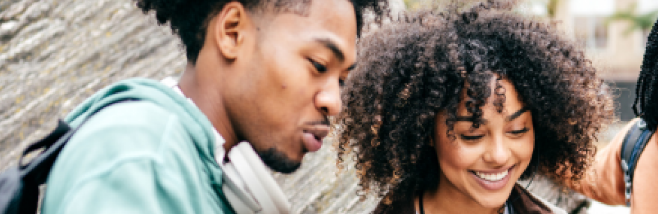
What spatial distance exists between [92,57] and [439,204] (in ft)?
6.49

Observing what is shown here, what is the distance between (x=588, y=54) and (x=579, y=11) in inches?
1083

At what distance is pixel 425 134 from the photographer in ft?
7.67

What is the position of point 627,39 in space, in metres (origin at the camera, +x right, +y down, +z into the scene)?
(12.49, -2.83, 27.58)

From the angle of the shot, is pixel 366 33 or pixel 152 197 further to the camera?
pixel 366 33

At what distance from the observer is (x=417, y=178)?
243 cm

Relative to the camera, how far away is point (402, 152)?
93.1 inches

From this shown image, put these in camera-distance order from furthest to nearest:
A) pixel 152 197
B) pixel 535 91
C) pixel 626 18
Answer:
pixel 626 18
pixel 535 91
pixel 152 197

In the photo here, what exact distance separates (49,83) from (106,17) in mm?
440

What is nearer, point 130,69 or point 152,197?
point 152,197

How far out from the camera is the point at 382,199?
2.42 m

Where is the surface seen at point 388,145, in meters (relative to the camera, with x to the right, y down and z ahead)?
(0.21, 0.14, 2.39)

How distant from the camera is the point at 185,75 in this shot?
5.36ft

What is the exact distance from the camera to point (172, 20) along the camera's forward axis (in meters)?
1.71

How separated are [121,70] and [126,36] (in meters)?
0.18

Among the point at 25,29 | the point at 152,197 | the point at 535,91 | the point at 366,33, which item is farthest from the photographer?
the point at 25,29

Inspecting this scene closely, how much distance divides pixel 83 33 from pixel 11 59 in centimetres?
35

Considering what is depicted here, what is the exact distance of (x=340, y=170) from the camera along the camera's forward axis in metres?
2.58

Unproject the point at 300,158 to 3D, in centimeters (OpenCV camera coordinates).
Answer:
(-7, 12, 159)

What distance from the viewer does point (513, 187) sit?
2.44m

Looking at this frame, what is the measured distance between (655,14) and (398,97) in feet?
69.4

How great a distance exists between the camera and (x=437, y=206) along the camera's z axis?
2.41m
